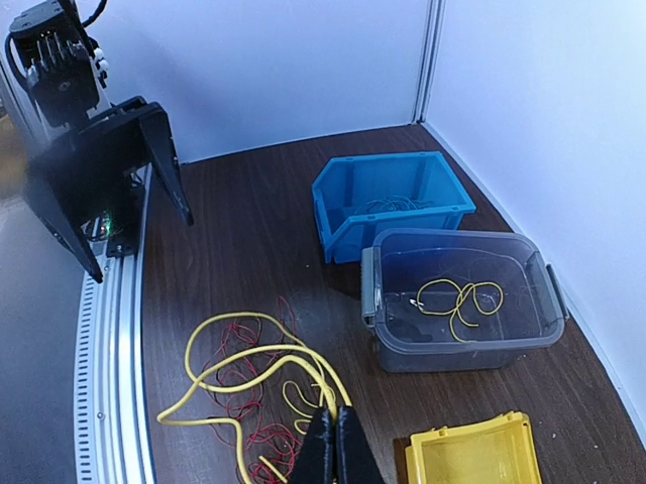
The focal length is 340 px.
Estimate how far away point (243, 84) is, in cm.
70.6
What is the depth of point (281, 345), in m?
0.46
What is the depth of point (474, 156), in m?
0.74
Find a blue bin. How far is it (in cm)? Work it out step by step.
Pixel: (366, 196)
Opposite edges: (316, 217), (458, 181)
Size in pixels = √((458 - 316)² + (217 - 181)²) = 146 px
Real size ≈ 24.4 cm
Depth = focal length × real size / size in pixels = 340 × 24.4 / 146 = 56.8 cm
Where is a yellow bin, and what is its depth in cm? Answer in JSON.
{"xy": [488, 453], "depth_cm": 35.9}
